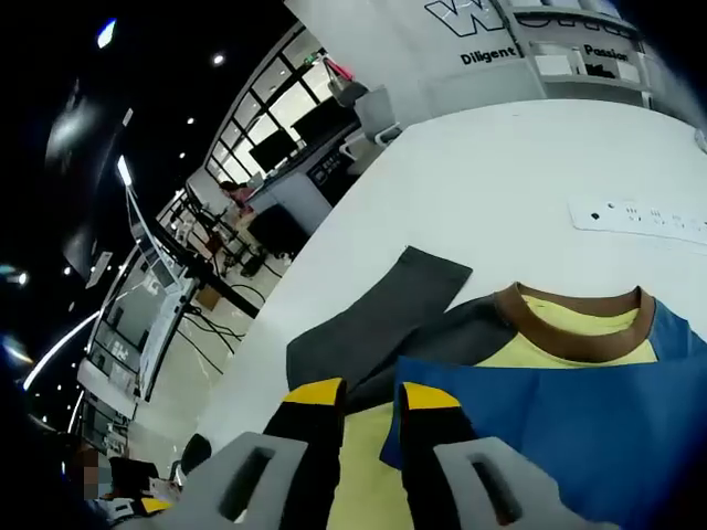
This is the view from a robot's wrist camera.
<question>What's the depth of point (555, 223) in this frame?
[a] 0.2 meters [b] 0.3 meters</question>
<answer>[a]</answer>
<question>What's the depth of point (232, 114) in this frame?
[a] 3.2 meters [b] 13.0 meters [c] 6.4 meters [d] 1.6 meters</question>
<answer>[a]</answer>
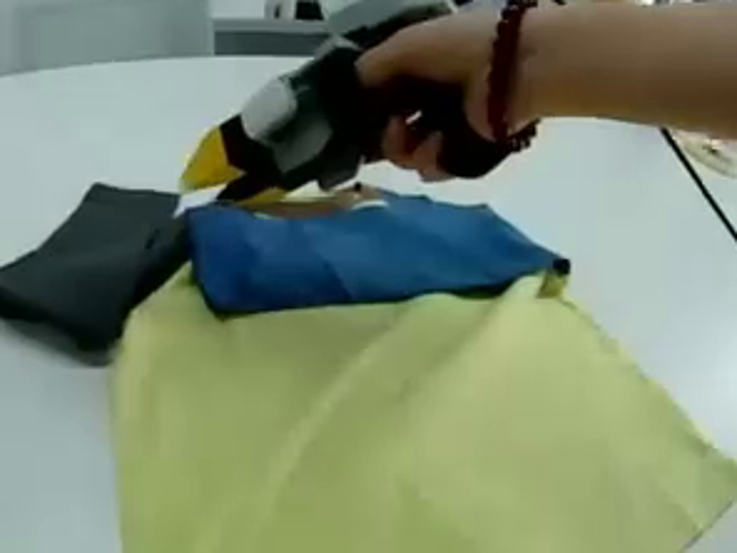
<question>What's the depth of point (31, 544) in this frame? No need to be exact.</question>
<answer>0.2 meters</answer>
<question>What's the depth of point (287, 63) in this frame?
[a] 0.4 meters [b] 1.0 meters [c] 0.3 meters [d] 0.7 meters</question>
<answer>[b]</answer>
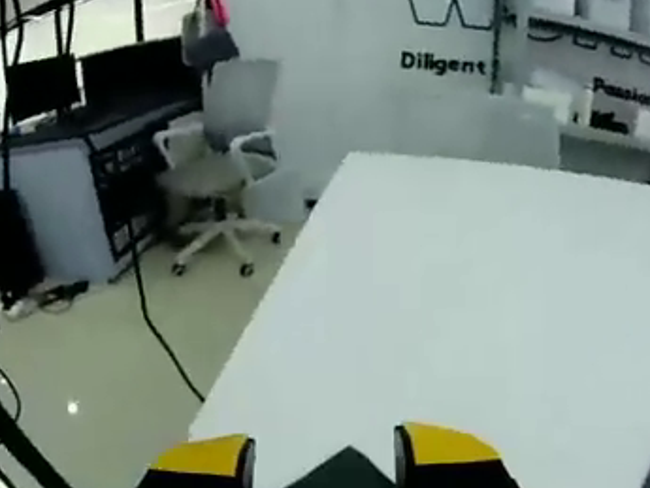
<question>What's the depth of point (100, 345) in this frame?
[a] 2.1 meters [b] 1.4 meters</question>
<answer>[b]</answer>
<question>What's the depth of point (164, 31) in this frame?
[a] 2.8 meters [b] 5.4 meters [c] 1.4 meters [d] 0.7 meters</question>
<answer>[a]</answer>
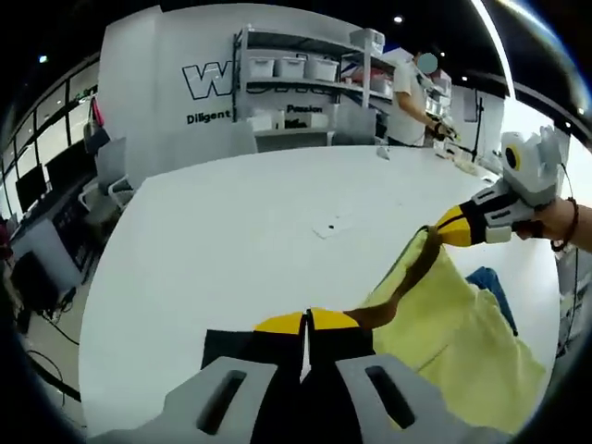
<question>What's the depth of point (181, 215) in this frame?
[a] 0.3 meters [b] 0.4 meters</question>
<answer>[b]</answer>
<question>What's the depth of point (154, 111) in this frame?
[a] 1.5 meters [b] 3.0 meters [c] 4.3 meters [d] 2.1 meters</question>
<answer>[a]</answer>
